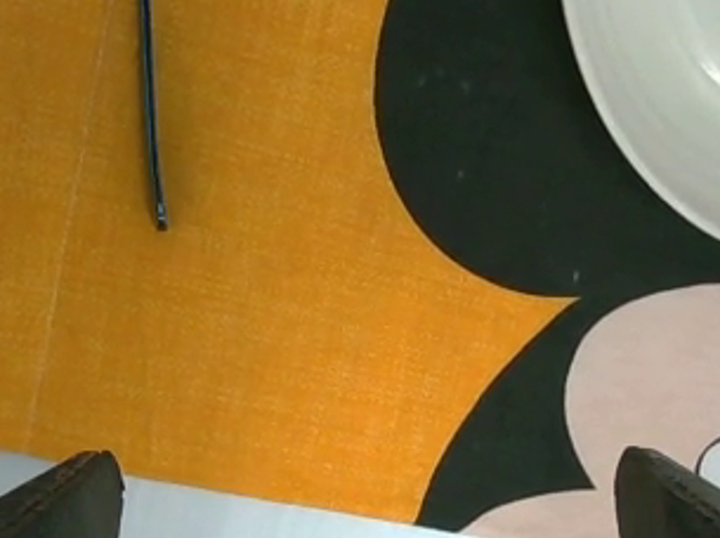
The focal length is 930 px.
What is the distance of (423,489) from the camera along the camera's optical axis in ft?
0.966

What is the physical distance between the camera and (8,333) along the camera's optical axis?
25.8 centimetres

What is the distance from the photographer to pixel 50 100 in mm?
245

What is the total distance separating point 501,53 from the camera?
26.4 centimetres

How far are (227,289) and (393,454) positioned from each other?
0.247ft

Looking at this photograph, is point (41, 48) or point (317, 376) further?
point (317, 376)

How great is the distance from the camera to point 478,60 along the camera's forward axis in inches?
10.37

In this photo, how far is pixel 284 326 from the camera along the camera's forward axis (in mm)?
272

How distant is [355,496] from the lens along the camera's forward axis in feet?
0.953

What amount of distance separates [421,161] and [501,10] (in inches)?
1.82

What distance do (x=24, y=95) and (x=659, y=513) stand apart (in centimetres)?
19.2

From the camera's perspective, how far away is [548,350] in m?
0.290

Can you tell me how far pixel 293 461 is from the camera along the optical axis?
28.3 centimetres

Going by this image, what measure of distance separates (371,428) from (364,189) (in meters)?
0.075

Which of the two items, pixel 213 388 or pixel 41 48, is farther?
pixel 213 388

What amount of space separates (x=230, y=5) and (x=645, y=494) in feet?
0.564

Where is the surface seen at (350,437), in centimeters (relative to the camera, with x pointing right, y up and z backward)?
(-0.3, -5.3, -28.5)

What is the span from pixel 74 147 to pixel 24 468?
0.316 ft

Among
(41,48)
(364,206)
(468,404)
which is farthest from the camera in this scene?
(468,404)

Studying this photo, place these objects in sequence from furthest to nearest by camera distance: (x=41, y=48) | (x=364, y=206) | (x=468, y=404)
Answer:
(x=468, y=404) → (x=364, y=206) → (x=41, y=48)

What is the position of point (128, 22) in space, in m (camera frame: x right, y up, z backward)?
(-0.060, 0.063, -0.244)

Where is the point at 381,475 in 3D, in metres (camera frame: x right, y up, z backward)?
(0.007, -0.066, -0.291)

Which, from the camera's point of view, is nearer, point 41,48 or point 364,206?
point 41,48
